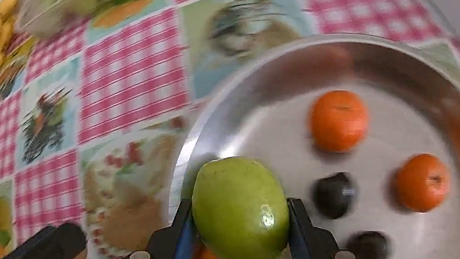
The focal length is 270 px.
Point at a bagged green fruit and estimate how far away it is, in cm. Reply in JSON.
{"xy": [241, 215], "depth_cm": 9.4}
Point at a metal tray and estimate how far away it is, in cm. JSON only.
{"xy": [419, 110], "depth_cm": 16.9}
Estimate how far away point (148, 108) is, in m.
0.228
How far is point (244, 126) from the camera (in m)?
0.193
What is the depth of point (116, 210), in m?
0.204
